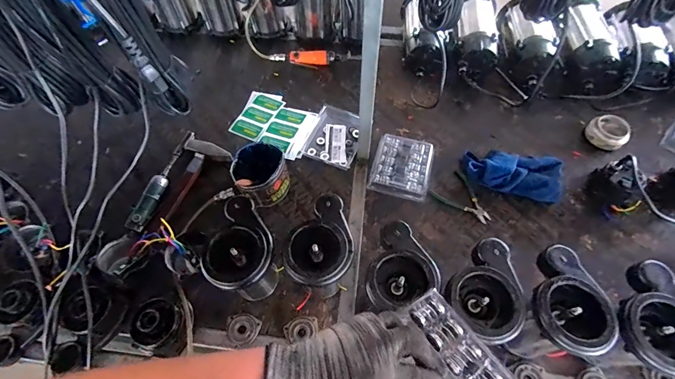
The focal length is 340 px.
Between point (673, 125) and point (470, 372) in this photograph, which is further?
point (673, 125)

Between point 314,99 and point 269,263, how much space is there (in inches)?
23.83

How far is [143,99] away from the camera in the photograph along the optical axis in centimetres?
50.6

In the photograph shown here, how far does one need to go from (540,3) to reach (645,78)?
579mm

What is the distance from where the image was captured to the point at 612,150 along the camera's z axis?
89.8 cm

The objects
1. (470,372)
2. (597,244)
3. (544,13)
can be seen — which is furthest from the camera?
(597,244)

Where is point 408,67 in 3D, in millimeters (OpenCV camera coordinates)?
(214, -371, 1026)

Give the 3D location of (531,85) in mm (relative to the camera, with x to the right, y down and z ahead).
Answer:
(573, -307, 1004)

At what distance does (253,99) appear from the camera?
1.008 metres

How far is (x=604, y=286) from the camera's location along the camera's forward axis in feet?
2.457

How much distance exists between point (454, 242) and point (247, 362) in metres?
0.589

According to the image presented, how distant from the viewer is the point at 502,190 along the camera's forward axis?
2.761 feet

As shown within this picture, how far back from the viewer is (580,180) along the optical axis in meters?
0.885

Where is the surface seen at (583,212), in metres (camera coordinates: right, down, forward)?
(0.609, 0.056, 0.838)

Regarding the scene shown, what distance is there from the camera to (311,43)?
117.2cm

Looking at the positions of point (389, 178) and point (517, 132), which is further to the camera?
point (517, 132)

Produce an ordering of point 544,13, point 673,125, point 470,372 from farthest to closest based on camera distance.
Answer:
point 673,125 → point 544,13 → point 470,372

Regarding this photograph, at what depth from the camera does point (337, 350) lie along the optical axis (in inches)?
13.08

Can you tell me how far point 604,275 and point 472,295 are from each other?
0.404m

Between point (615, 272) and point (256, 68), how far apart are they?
109.4 centimetres

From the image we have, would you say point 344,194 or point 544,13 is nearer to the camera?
point 544,13

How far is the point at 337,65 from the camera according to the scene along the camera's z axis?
1.061 metres

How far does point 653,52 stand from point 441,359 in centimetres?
107.1
